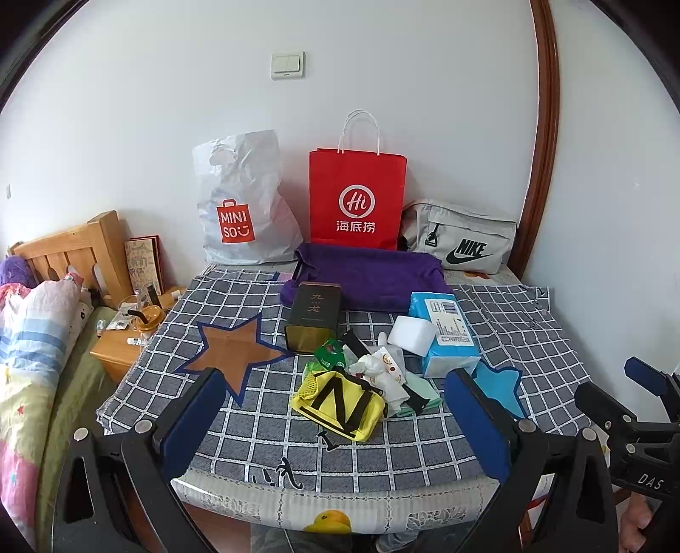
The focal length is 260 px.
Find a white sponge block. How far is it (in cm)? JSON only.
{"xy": [414, 334], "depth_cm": 36.5}
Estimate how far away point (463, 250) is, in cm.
63.0
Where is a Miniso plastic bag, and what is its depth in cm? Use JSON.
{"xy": [249, 223], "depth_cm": 53.5}
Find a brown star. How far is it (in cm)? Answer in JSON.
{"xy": [234, 350], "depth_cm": 40.4}
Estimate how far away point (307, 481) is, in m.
0.243
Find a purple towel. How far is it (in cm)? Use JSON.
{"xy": [376, 279], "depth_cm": 59.9}
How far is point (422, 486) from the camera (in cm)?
23.8
